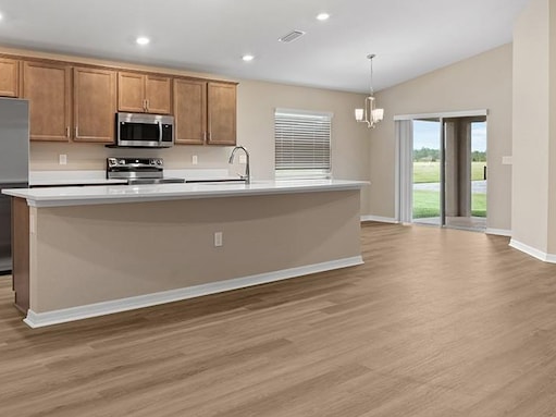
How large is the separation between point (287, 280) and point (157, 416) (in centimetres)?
268

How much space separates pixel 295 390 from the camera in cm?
245

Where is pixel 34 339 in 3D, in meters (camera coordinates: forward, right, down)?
(3.24, -1.47, 0.79)

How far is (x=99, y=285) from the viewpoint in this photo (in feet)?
12.4

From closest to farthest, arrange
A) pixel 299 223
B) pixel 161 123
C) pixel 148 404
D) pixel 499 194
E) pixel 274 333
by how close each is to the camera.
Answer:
pixel 148 404
pixel 274 333
pixel 299 223
pixel 161 123
pixel 499 194

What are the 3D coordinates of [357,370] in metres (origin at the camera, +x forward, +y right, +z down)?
(2.68, 0.41, 0.83)

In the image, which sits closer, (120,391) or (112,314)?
(120,391)

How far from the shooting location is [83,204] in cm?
361

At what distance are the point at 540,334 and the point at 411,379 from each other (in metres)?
1.15

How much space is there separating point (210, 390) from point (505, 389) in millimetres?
1370

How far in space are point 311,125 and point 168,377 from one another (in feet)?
22.6

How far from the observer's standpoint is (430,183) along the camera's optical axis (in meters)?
9.01

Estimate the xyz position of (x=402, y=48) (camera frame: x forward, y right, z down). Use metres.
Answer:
(7.33, 1.75, -2.26)

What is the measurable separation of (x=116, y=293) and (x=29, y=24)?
3.09 metres

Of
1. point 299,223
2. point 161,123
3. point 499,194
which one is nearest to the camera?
point 299,223

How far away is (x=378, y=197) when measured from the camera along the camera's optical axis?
32.3ft

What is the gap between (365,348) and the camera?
300cm

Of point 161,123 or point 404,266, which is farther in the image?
point 161,123

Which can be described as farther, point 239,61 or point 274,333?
point 239,61

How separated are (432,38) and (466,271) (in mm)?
3497

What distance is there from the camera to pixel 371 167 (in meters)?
9.97

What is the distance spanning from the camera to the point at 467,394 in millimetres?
2366

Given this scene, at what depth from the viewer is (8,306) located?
158 inches
